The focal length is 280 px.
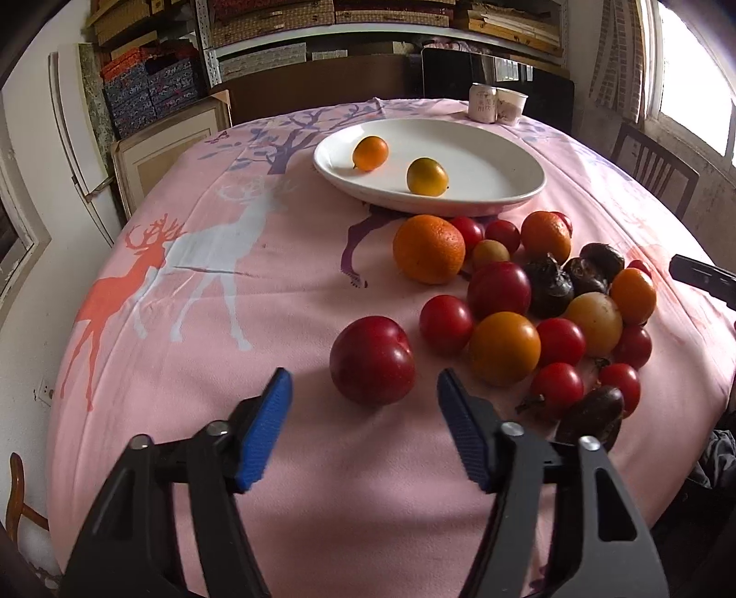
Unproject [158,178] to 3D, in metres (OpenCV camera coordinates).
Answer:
(-0.957, -0.579, 0.961)

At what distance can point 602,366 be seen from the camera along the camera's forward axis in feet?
0.412

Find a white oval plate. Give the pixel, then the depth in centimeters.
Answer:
(497, 184), 27.2 centimeters

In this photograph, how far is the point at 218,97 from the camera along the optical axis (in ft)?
2.799

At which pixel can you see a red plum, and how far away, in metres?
(372, 360), 0.112 metres

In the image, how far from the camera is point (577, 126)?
3.515ft

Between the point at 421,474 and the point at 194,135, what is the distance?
138.1 cm

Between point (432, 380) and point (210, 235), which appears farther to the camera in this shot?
point (210, 235)

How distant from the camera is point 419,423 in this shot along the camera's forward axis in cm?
12.4

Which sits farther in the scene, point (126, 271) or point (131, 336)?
point (126, 271)

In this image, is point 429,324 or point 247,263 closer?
point 429,324

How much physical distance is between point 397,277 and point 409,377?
90mm

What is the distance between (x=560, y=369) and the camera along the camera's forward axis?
0.111 metres

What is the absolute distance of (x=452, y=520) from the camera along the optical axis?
0.088 meters

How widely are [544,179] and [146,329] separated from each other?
37.3 cm

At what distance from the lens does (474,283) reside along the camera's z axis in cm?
15.3

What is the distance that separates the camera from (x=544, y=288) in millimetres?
151

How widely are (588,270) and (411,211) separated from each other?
14.7 cm

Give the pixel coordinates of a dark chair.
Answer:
(653, 170)

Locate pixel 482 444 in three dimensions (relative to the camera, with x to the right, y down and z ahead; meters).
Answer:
(0.033, 0.040, 0.068)
